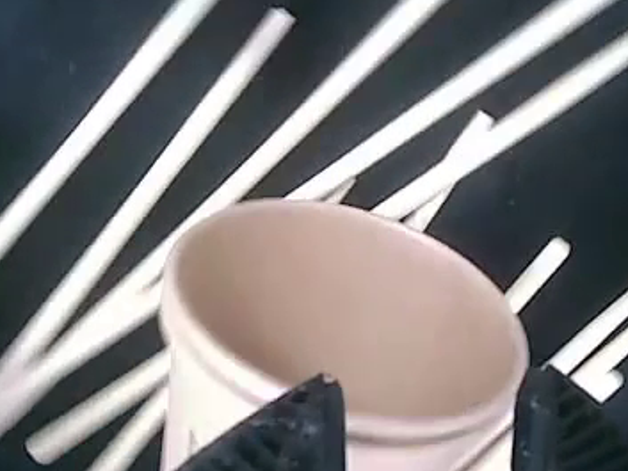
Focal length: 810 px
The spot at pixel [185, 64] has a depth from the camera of 0.198 metres.
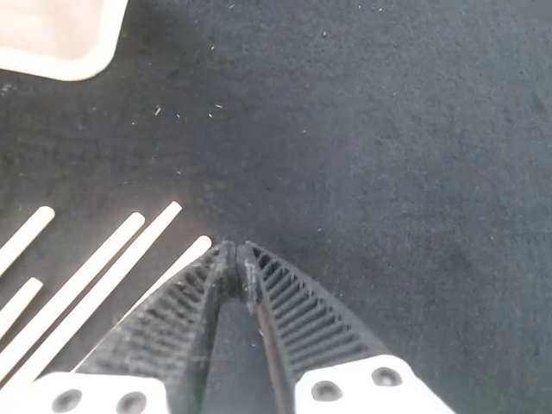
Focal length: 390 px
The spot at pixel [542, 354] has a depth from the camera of 0.168 metres.
